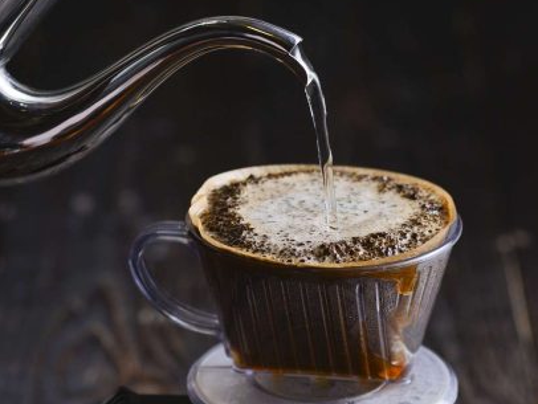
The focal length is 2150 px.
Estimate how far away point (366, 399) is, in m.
0.833
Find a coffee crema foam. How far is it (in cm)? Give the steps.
Position in the image: (302, 224)
Endpoints: (188, 211), (453, 216)
Size in the image = sqrt((453 - 188)^2 + (216 - 211)^2) = 265 px
True size ≈ 10.2 cm
Distance = focal length * true size / size in the image = 2150 * 10.2 / 265 = 82.8 cm
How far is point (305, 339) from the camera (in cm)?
81.3
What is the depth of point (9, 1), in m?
0.798
